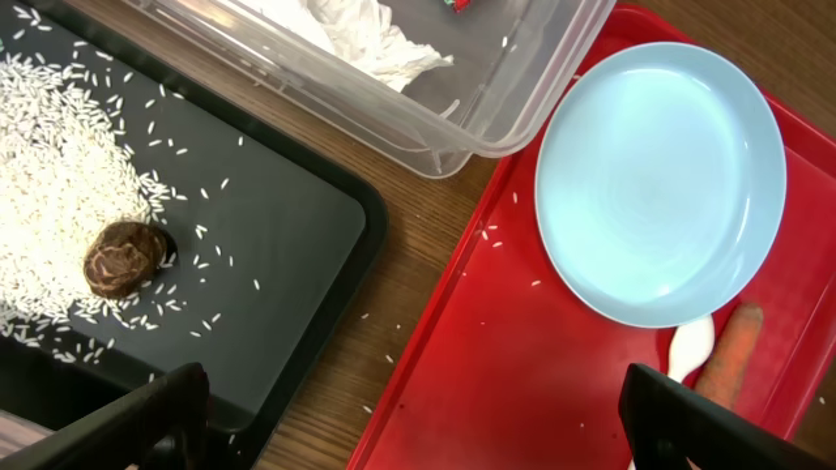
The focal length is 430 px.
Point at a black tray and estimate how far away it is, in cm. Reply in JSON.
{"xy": [294, 217], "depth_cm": 25.6}
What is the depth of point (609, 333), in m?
0.297
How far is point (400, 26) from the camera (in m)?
0.254
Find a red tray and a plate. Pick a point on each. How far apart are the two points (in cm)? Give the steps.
Red tray: pixel (500, 398), depth: about 28.7 cm
Plate: pixel (660, 183), depth: about 29.3 cm
Gap in the image plane: about 18.5 cm
Depth gap = 29.3 - 28.7 = 0.6 cm
Total distance = sqrt(gap in the image plane^2 + depth gap^2) = sqrt(18.5^2 + 0.6^2) = 18.5 cm
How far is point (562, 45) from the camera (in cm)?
17.3
